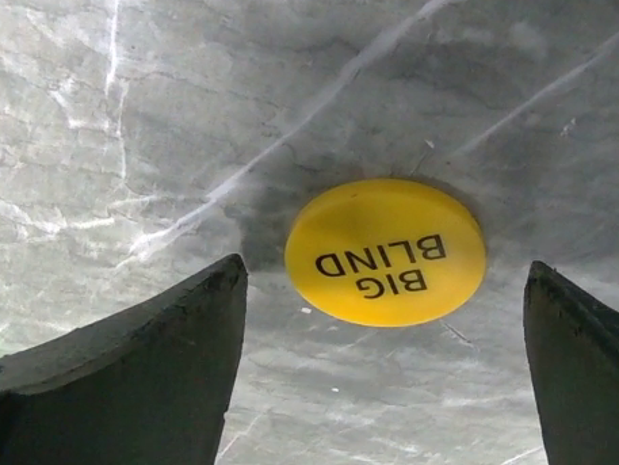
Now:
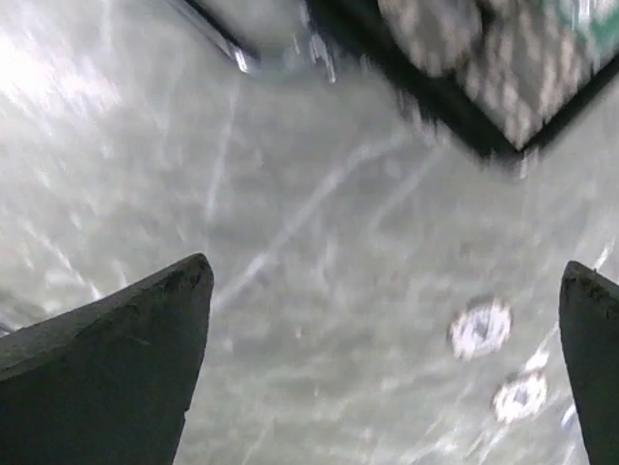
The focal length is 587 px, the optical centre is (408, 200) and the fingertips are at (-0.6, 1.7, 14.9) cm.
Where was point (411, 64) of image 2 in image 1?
out of view
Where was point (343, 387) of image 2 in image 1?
[379, 388]
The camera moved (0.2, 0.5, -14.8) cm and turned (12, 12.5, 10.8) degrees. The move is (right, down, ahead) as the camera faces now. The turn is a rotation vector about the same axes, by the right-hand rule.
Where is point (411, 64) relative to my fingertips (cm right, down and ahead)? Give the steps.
Match in image 1: out of view, so can't triangulate
Estimated depth ≈ 19.9 cm
Right of the camera = (x - centre x) × depth / focal length = (411 - 408) × 19.9 / 587 = 0.1 cm
Down from the camera = (y - centre y) × depth / focal length = (64 - 200) × 19.9 / 587 = -4.6 cm
Offset = (right, down, depth) - fingertips = (0.1, -4.6, 19.9) - (-0.6, 1.7, 14.9) = (0.7, -6.3, 5.0) cm
Would the fingertips close on that exact spot? no
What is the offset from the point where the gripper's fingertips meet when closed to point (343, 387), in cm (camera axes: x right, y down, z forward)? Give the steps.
Match in image 1: (379, 388)
Lens distortion: small
Without the rotation = (379, 388) rotated by (-12, -12.5, -10.8) degrees = (292, 559)
Parallax in y = 559 - 387 = 172 px
Pixels from centre = 559 - 200 = 359 px
Depth = (focal length × move down - pixels from centre × move ahead) / parallax = (587 × 0.5 - 359 × (-14.8)) / 172 = (293.5 - (-5313.2)) / 172 = 5606.7 / 172 = 32.6 cm
Right of the camera = (x - centre x) × depth / focal length = (343 - 408) × 32.6 / 587 = -3.6 cm
Down from the camera = (y - centre y) × depth / focal length = (387 - 200) × 32.6 / 587 = 10.4 cm
Offset = (right, down, depth) - fingertips = (-3.6, 10.4, 32.6) - (-0.6, 1.7, 14.9) = (-3.0, 8.7, 17.7) cm
Would the fingertips close on that exact spot? no
